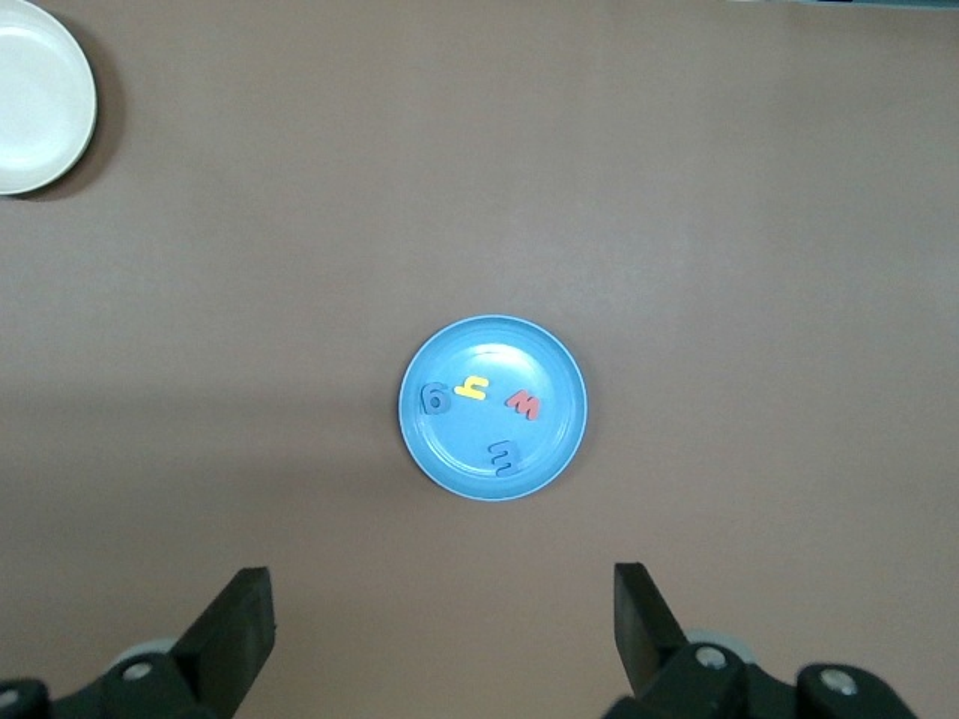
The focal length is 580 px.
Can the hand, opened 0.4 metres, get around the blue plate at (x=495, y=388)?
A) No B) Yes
B) Yes
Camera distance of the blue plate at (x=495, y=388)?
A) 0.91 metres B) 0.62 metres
B) 0.62 metres
